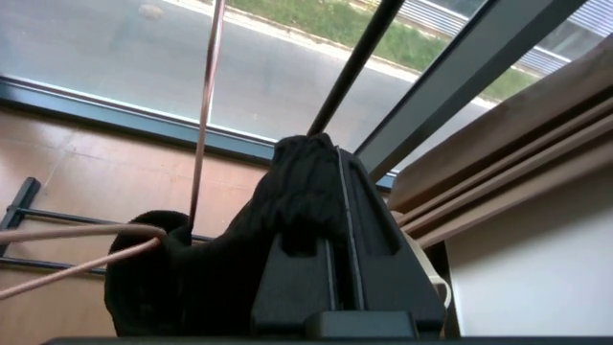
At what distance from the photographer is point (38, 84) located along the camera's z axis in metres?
1.188
